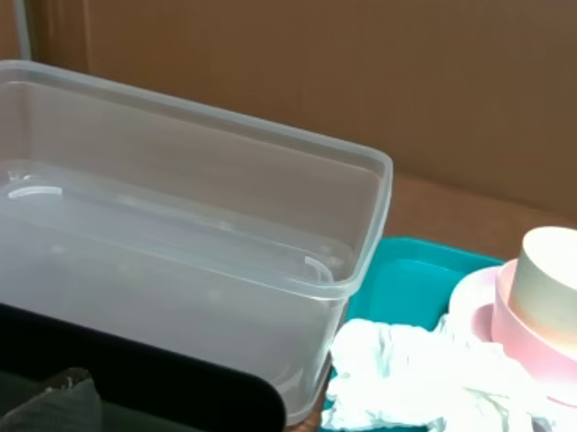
[request] Suppose the tub near (126, 200) gets bumped leftward in the photo. Does that move it toward the centre?
[a] yes [b] no
[reply] [b]
[request] Is 'go right' good advice for getting the gripper to the cup, judging by the camera view?
[a] yes [b] no
[reply] [a]
[request] Which way should the camera turn, left or right, for the cup to still be visible after whatever is at the centre of the current view has left the frame?
[a] left [b] right
[reply] [b]
